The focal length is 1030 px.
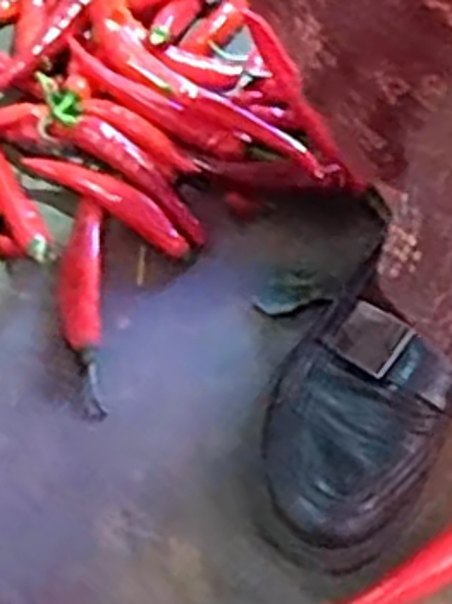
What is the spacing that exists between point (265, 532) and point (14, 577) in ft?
0.402

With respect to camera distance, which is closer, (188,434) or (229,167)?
(188,434)

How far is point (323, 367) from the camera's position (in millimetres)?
529

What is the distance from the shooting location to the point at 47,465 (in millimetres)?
514

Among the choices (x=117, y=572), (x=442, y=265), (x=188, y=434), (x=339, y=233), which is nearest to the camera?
(x=442, y=265)

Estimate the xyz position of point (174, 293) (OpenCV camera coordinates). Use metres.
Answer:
(-0.030, -0.005, 0.591)

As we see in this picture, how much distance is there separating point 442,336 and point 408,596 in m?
0.265

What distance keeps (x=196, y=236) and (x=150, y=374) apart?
95 millimetres

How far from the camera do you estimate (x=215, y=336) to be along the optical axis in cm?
57.6

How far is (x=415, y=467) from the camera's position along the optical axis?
50.2cm

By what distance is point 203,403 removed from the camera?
0.551 m

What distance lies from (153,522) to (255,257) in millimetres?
175

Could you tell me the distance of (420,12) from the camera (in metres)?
0.216

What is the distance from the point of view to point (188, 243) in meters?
0.602

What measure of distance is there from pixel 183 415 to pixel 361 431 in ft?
0.316

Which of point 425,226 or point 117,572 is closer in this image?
point 425,226

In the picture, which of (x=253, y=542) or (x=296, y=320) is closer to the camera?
(x=253, y=542)

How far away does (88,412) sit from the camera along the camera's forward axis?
0.534 metres

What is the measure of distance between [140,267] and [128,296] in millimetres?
19

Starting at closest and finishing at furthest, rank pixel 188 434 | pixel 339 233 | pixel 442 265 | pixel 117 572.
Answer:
pixel 442 265, pixel 117 572, pixel 188 434, pixel 339 233

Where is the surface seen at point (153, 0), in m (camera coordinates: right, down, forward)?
(-0.048, -0.199, 0.678)

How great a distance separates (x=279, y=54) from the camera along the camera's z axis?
65.4 centimetres

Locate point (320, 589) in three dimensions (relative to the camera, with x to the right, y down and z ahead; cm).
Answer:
(4.4, 13.6, 49.0)
